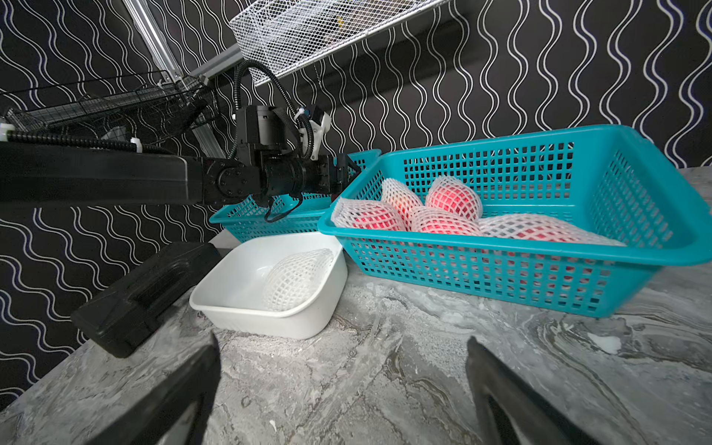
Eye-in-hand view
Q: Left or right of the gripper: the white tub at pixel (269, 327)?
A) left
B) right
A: A
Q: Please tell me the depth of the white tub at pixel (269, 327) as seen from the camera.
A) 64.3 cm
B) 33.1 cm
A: B
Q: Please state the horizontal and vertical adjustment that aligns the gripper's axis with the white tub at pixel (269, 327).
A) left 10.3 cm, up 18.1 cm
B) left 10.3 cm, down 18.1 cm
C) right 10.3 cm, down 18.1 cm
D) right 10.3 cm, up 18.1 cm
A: B
